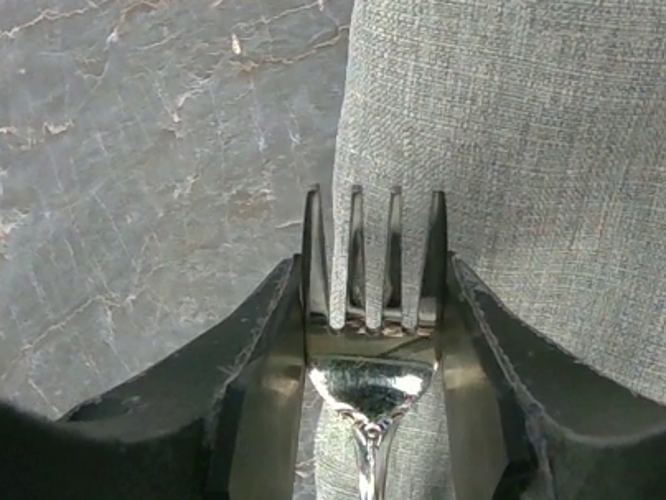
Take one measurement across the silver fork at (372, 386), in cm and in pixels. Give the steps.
Actual span ≈ 2.5 cm
Edge pixels: (315, 386), (427, 386)
Span in the image = 427 − 315 = 112 px
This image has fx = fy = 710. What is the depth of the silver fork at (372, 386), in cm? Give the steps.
Distance from the camera = focal length × actual span / span in the image = 710 × 2.5 / 112 = 15.8 cm
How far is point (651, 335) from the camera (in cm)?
15.2
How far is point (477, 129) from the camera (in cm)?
15.7
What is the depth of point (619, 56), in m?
0.14
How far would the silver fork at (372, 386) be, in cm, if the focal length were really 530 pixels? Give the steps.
Distance from the camera = focal length × actual span / span in the image = 530 × 2.5 / 112 = 11.8 cm
